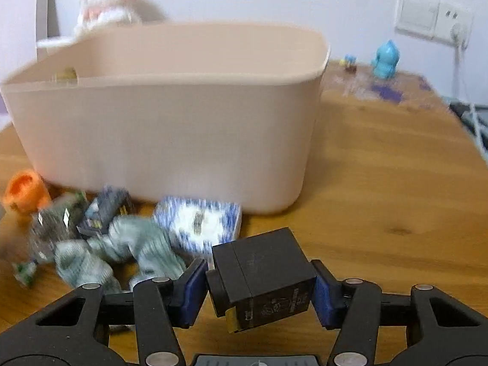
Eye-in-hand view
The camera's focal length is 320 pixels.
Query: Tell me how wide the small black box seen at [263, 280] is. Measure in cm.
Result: 4.1 centimetres
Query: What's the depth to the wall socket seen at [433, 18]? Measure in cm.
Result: 49.6 centimetres
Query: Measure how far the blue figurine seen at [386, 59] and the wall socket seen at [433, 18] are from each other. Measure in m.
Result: 0.160 metres
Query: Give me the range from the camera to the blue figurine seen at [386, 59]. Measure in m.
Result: 0.508 metres
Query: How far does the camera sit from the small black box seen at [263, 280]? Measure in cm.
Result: 11.7 centimetres
